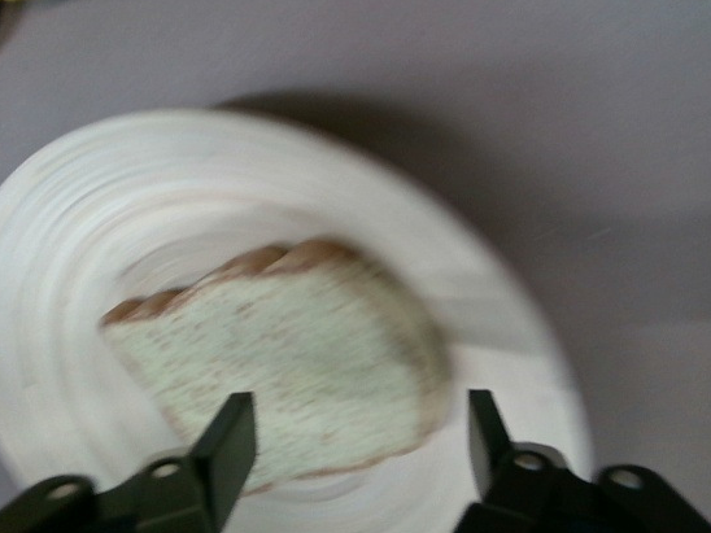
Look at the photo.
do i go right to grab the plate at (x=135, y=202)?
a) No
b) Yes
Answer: a)
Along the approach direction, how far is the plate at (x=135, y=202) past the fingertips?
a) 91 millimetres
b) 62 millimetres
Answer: b)
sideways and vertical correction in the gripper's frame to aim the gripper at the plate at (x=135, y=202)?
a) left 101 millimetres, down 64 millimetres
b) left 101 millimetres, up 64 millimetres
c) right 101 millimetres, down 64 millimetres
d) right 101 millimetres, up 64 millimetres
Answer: b)
